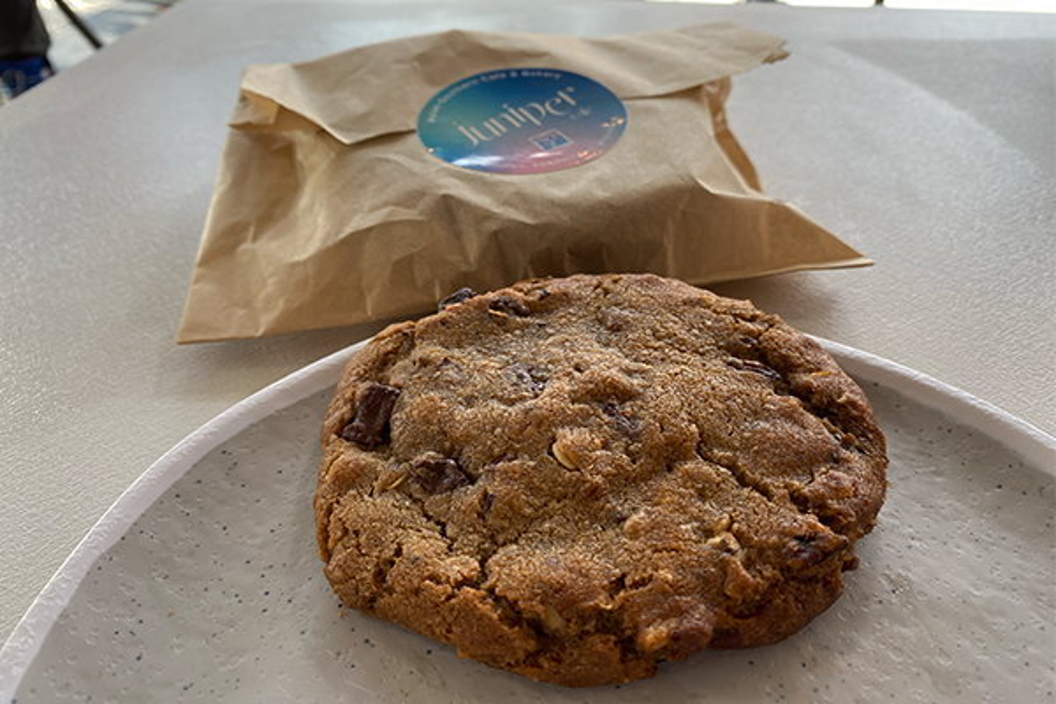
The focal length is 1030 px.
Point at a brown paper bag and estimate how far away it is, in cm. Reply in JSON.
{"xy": [465, 226], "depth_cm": 25.1}
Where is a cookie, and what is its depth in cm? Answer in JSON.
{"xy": [595, 476], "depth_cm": 18.9}
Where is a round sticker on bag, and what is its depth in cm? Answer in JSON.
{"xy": [521, 122], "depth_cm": 27.7}
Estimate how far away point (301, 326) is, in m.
0.252
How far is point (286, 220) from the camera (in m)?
0.270
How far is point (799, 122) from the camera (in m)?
0.340
